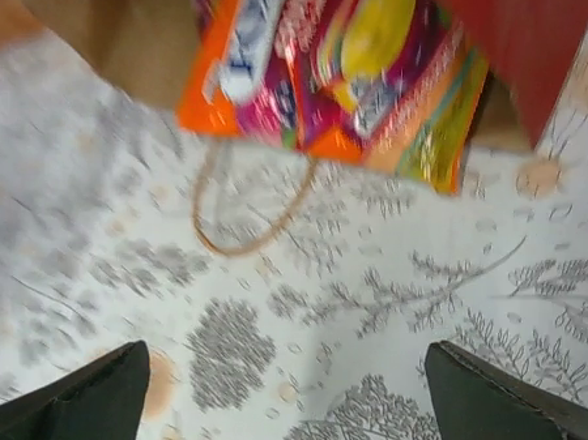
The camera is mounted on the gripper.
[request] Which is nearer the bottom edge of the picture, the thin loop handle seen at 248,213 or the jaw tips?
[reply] the jaw tips
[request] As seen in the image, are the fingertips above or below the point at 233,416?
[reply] above
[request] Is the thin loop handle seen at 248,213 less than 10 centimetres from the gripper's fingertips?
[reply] no
